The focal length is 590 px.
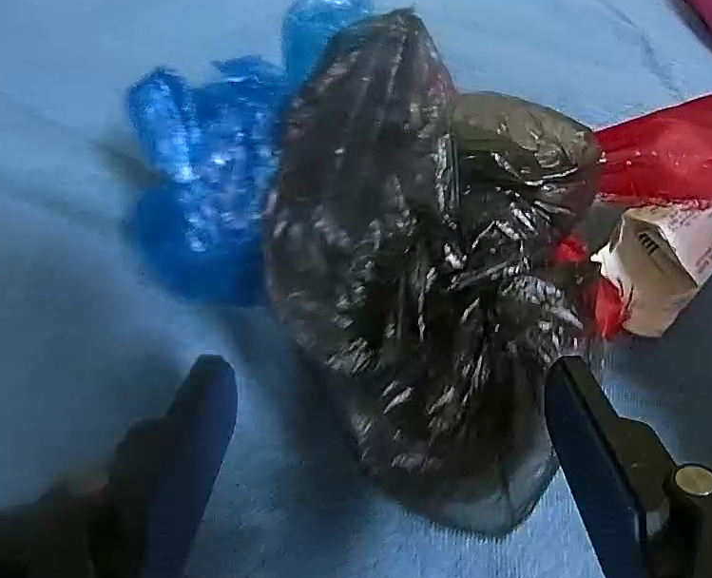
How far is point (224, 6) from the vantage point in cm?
26.7

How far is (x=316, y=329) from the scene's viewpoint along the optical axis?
120mm

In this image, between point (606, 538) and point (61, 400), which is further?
point (61, 400)

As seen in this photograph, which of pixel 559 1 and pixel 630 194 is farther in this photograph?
pixel 559 1

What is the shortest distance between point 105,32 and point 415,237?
0.199 meters

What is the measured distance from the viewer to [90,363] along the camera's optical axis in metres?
0.149

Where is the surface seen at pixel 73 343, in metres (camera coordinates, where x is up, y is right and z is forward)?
(-0.017, -0.079, 0.151)

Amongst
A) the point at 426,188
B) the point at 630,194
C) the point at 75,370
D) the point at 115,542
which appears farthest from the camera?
the point at 630,194

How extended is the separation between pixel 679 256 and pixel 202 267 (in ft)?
0.537

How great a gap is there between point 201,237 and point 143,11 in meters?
0.172

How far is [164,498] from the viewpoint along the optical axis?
8.0 centimetres

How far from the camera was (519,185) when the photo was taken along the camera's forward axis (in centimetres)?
14.4

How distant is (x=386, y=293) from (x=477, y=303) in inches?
0.80

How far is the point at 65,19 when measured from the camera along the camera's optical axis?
0.760 ft

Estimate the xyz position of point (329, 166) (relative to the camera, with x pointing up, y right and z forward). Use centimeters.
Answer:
(2.5, -0.6, 11.9)

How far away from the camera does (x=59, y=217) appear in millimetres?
172

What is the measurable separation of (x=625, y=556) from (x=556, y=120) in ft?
0.402

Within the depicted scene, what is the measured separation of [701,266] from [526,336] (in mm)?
118

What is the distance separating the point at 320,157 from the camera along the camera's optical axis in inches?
4.68

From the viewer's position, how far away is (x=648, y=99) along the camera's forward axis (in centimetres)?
31.5

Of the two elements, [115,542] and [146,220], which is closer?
[115,542]

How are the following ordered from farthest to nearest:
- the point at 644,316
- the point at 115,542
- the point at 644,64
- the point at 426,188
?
the point at 644,64, the point at 644,316, the point at 426,188, the point at 115,542

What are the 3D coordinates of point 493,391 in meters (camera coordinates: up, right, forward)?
(-0.022, 0.029, 0.121)
